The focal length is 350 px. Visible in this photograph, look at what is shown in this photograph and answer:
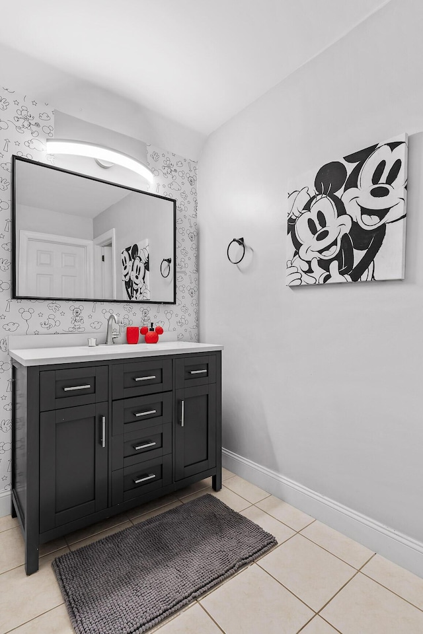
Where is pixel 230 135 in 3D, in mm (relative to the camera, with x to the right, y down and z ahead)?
(139, -1291, 2469)

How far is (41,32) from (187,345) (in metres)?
1.81

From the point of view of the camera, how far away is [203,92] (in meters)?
2.19

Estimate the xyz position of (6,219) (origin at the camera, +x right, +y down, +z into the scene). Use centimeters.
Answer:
(-113, -54, 192)

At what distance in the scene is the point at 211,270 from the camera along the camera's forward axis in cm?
268

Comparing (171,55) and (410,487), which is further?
(171,55)

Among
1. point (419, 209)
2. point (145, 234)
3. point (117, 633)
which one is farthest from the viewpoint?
point (145, 234)

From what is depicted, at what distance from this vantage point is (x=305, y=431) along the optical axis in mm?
1961

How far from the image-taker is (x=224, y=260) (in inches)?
100

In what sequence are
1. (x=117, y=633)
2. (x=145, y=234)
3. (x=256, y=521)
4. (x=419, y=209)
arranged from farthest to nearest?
(x=145, y=234)
(x=256, y=521)
(x=419, y=209)
(x=117, y=633)

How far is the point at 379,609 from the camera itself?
51.0 inches

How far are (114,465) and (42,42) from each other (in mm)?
2176

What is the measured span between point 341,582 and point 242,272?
1.73 metres

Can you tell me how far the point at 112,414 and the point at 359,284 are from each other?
1.38 metres

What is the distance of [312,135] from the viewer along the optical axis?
1898mm

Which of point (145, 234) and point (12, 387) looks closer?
point (12, 387)

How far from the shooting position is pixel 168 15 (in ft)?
5.39

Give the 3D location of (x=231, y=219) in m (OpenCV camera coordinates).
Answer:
(0.14, -0.70, 2.48)

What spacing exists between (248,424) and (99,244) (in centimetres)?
154

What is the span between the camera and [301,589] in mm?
1394

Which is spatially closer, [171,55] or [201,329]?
[171,55]

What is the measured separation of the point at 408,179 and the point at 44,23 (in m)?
1.85

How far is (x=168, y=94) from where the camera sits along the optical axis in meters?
2.20
